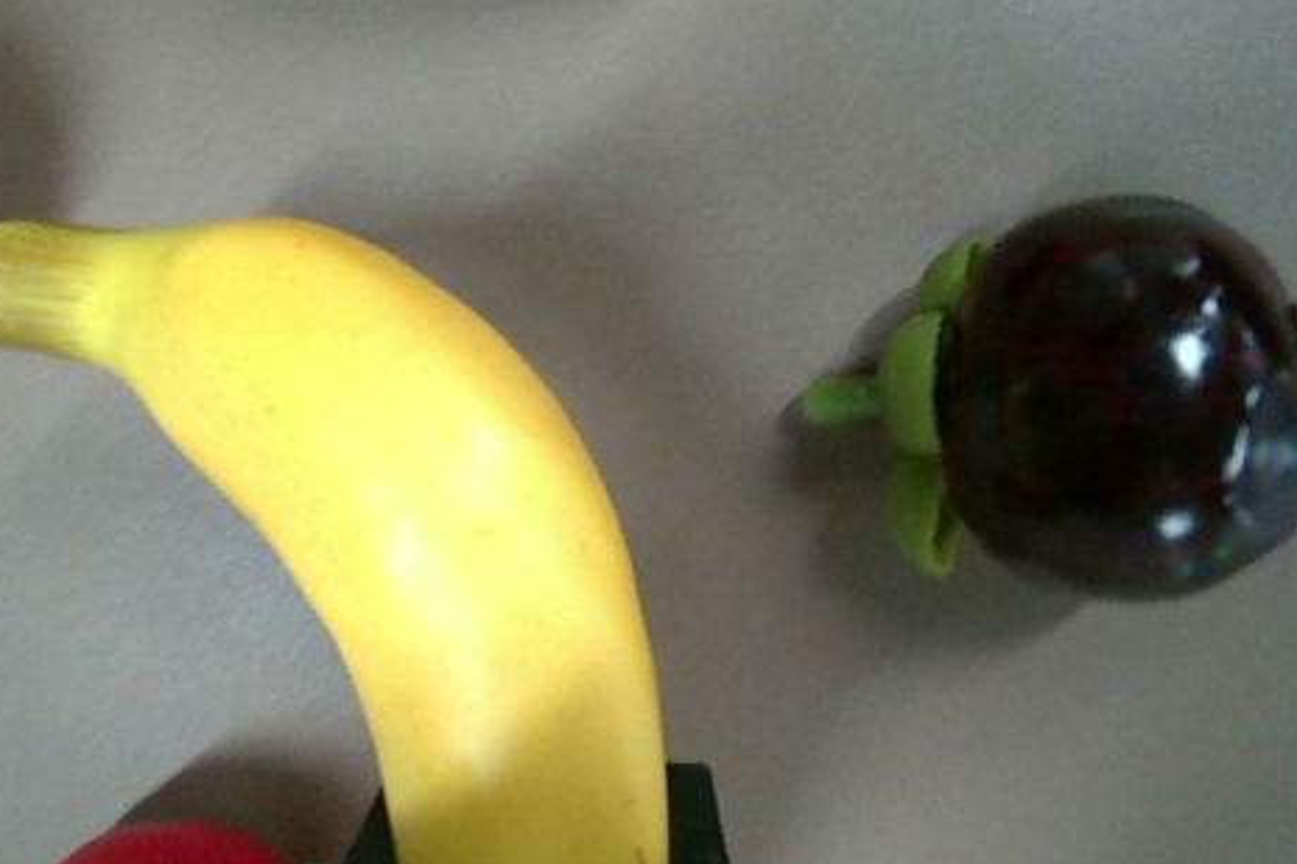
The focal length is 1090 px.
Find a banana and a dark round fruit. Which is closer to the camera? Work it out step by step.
Banana: pixel (423, 485), depth ≈ 12.0 cm
Dark round fruit: pixel (1130, 378), depth ≈ 14.5 cm
Compare the depths: 12.0 < 14.5
Answer: banana
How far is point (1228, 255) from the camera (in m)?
0.151
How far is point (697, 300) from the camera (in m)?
0.198
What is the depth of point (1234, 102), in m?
0.187
